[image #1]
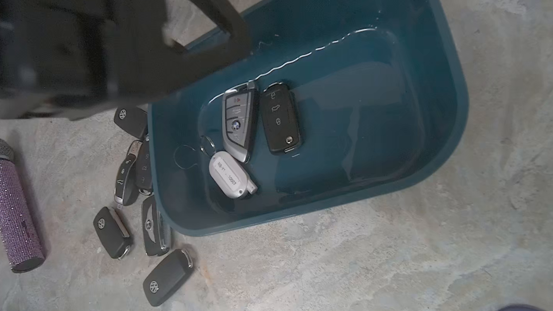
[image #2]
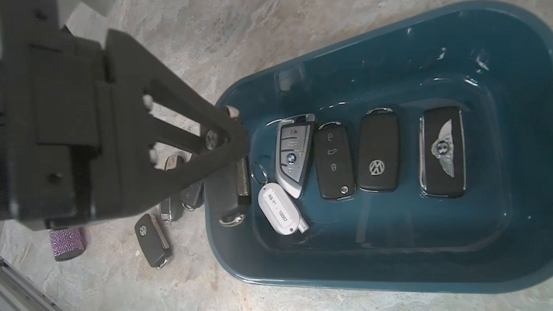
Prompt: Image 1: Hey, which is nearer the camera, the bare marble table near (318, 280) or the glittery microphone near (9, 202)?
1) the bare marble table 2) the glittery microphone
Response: 1) the bare marble table

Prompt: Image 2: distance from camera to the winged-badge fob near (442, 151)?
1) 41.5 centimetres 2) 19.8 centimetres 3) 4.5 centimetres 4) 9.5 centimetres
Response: 2) 19.8 centimetres

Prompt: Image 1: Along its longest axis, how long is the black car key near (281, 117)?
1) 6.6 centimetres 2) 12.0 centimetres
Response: 1) 6.6 centimetres

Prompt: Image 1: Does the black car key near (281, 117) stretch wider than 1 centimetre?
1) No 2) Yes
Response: 2) Yes

